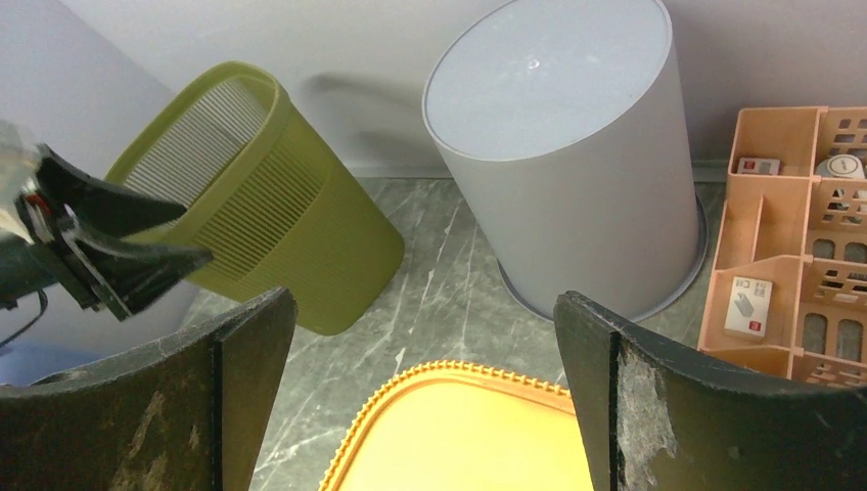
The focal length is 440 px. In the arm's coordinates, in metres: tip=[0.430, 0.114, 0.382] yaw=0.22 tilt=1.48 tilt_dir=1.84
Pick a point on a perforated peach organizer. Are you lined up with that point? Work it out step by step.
Perforated peach organizer: at (802, 207)
Spot straight below the gripper: (499, 369)
Offset right in the image ≈ 0.223 m
Offset up in the image ≈ 0.181 m
Image right, in the arm's axes = (cos(yaw), sin(yaw)) = (cos(0.22), sin(0.22)) = (0.976, 0.218)
Image up, in the arm's axes = (-sin(yaw), cos(yaw)) = (-0.218, 0.976)
Move = offset right * image right + offset up * image up = 0.223 * (0.976, 0.218) + 0.181 * (-0.218, 0.976) = (0.178, 0.225) m
New position = tip + move = (0.430, 0.114) + (0.178, 0.225) = (0.608, 0.339) m
Length of the move = sqrt(0.178^2 + 0.225^2) = 0.287 m
Lined up (within 0.02 m)? 0.287 >= 0.02, so no
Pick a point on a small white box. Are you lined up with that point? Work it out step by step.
Small white box: at (750, 291)
Spot straight below the gripper: (499, 369)
Offset right in the image ≈ 0.166 m
Offset up in the image ≈ 0.125 m
Image right, in the arm's axes = (cos(yaw), sin(yaw)) = (cos(0.22), sin(0.22)) = (0.976, 0.218)
Image up, in the arm's axes = (-sin(yaw), cos(yaw)) = (-0.218, 0.976)
Move = offset right * image right + offset up * image up = 0.166 * (0.976, 0.218) + 0.125 * (-0.218, 0.976) = (0.135, 0.158) m
New position = tip + move = (0.430, 0.114) + (0.135, 0.158) = (0.565, 0.272) m
Length of the move = sqrt(0.135^2 + 0.158^2) = 0.208 m
Lined up (within 0.02 m)? 0.208 >= 0.02, so no
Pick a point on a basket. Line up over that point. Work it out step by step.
Basket: at (308, 212)
Spot straight below the gripper: (499, 369)
Offset right in the image ≈ -0.241 m
Offset up in the image ≈ 0.240 m
Image right, in the arm's axes = (cos(yaw), sin(yaw)) = (cos(0.22), sin(0.22)) = (0.976, 0.218)
Image up, in the arm's axes = (-sin(yaw), cos(yaw)) = (-0.218, 0.976)
Move = offset right * image right + offset up * image up = -0.241 * (0.976, 0.218) + 0.240 * (-0.218, 0.976) = (-0.288, 0.182) m
New position = tip + move = (0.430, 0.114) + (-0.288, 0.182) = (0.142, 0.296) m
Length of the move = sqrt((-0.288)^2 + 0.182^2) = 0.341 m
Lined up before moving (within 0.02 m)? 0.341 >= 0.02, so no
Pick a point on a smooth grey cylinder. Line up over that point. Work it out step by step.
Smooth grey cylinder: at (552, 106)
Spot straight below the gripper: (499, 369)
Offset right in the image ≈ 0.045 m
Offset up in the image ≈ 0.188 m
Image right, in the arm's axes = (cos(yaw), sin(yaw)) = (cos(0.22), sin(0.22)) = (0.976, 0.218)
Image up, in the arm's axes = (-sin(yaw), cos(yaw)) = (-0.218, 0.976)
Move = offset right * image right + offset up * image up = 0.045 * (0.976, 0.218) + 0.188 * (-0.218, 0.976) = (0.003, 0.193) m
New position = tip + move = (0.430, 0.114) + (0.003, 0.193) = (0.433, 0.307) m
Length of the move = sqrt(0.003^2 + 0.193^2) = 0.193 m
Lined up before moving (within 0.02 m)? 0.193 >= 0.02, so no
